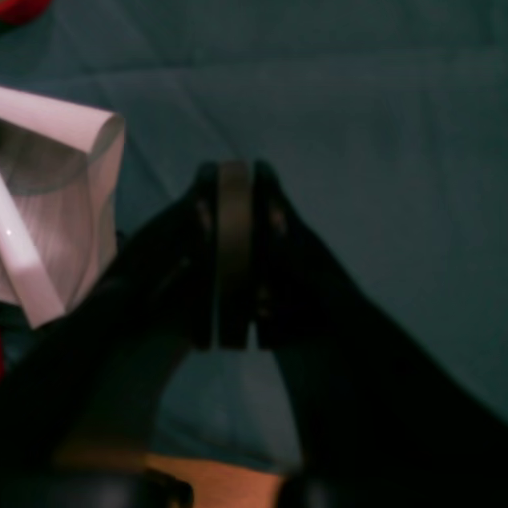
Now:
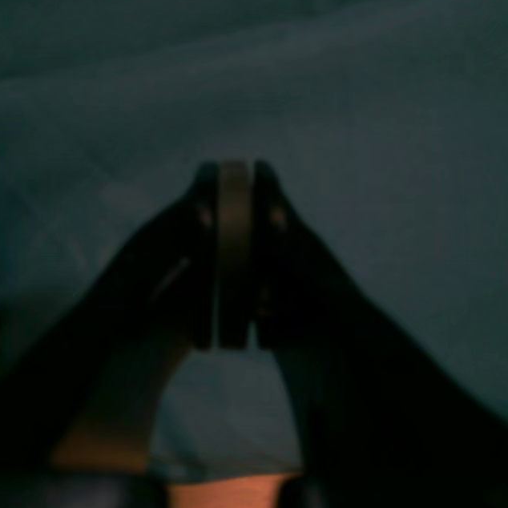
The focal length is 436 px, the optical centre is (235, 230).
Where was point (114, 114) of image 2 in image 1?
[261, 113]
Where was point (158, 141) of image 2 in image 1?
[300, 143]
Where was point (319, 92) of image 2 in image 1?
[477, 115]
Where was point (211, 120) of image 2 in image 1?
[358, 130]
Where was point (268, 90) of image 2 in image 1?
[422, 107]
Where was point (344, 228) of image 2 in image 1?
[480, 256]
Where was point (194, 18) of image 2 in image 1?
[357, 27]
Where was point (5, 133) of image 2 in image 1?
[156, 118]
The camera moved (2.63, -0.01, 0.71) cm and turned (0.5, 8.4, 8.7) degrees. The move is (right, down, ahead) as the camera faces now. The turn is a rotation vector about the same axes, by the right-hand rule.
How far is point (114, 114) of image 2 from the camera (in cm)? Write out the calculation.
Same point in image 1: (261, 113)
Lens distortion: small
Corrected for the turn = (261, 113) rotated by (-0.5, -8.4, -8.7) degrees = (179, 119)
Disparity in x = 179 - 114 = 65 px
Pixels from centre = 179 - 235 = -56 px
Depth = (focal length * move right - pixels from centre * move ahead) / disparity = (436 * 2.63 - (-56) * 0.71) / 65 = (1146.68 - (-39.76)) / 65 = 1186.44 / 65 = 18.3 cm
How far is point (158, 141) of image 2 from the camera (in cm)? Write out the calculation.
Same point in image 1: (300, 143)
Lens distortion: small
Corrected for the turn = (300, 143) rotated by (-0.5, -8.4, -8.7) degrees = (222, 144)
Disparity in x = 222 - 158 = 64 px
Pixels from centre = 222 - 235 = -13 px
Depth = (focal length * move right - pixels from centre * move ahead) / disparity = (436 * 2.63 - (-13) * 0.71) / 64 = (1146.68 - (-9.23)) / 64 = 1155.91 / 64 = 18.1 cm
